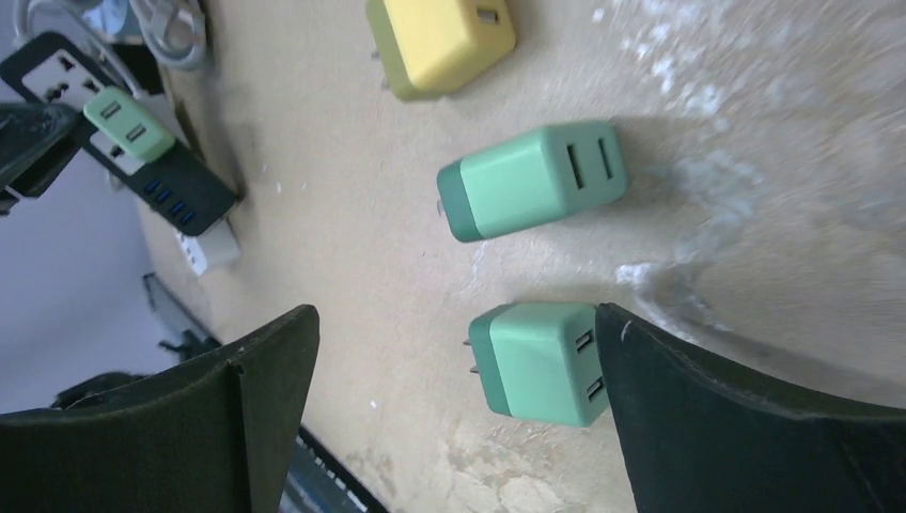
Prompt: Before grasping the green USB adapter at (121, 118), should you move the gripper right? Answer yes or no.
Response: No.

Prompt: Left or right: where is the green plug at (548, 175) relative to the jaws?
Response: Right.

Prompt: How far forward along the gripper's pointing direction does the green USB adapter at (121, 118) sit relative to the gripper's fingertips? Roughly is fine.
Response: Approx. 7 inches.

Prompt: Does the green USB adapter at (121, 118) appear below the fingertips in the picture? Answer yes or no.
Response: No.

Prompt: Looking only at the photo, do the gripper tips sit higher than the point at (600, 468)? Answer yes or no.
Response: Yes.

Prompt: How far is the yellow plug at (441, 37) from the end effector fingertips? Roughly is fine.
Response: Approx. 4 inches.

